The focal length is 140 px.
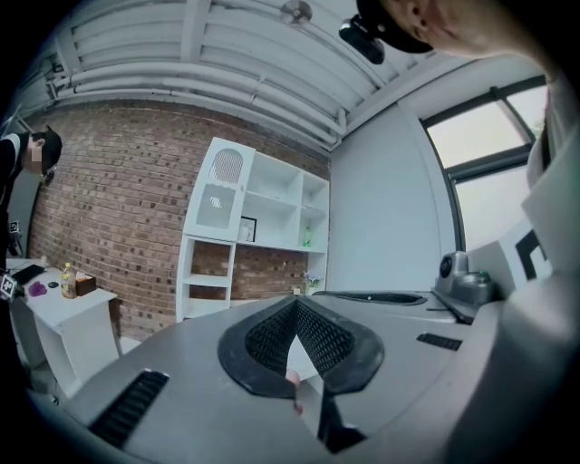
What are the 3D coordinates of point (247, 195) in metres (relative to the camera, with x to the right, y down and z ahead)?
(-0.291, -0.228, 0.860)

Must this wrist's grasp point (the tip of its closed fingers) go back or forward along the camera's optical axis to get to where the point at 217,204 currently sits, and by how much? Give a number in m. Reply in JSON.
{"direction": "forward", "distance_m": 0.607}

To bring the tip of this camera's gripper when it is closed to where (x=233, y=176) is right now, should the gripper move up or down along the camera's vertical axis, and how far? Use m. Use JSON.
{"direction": "up", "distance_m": 0.384}

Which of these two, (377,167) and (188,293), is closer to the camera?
(188,293)

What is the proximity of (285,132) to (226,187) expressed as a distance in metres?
1.149

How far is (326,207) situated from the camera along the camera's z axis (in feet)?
3.769

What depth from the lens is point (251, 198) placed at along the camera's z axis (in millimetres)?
898

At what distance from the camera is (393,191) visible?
954 mm

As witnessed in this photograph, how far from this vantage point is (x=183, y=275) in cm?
59.8

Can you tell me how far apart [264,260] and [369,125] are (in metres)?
1.801

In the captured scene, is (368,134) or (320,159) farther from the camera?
(320,159)

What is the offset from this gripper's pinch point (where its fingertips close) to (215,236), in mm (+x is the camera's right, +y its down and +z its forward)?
(-425, -16, 574)

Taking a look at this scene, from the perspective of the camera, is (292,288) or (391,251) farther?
(292,288)

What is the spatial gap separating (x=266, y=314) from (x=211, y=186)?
83.3cm

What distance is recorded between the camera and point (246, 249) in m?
1.064

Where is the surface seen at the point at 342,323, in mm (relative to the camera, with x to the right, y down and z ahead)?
(28, 52, 66)

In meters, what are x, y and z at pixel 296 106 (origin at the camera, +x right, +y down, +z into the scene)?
(0.040, -1.111, 0.982)

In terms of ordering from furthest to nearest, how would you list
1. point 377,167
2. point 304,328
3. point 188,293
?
point 377,167
point 188,293
point 304,328

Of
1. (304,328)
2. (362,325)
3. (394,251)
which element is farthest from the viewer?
(394,251)

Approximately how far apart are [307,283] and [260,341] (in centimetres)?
108.0

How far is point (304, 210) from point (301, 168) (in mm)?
651

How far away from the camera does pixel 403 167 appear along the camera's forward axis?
0.881 meters

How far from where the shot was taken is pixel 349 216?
1331mm

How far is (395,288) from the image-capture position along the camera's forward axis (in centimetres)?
83.7

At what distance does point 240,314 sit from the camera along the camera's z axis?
76mm

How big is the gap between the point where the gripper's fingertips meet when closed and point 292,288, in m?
1.205

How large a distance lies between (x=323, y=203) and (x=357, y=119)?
1.080 meters
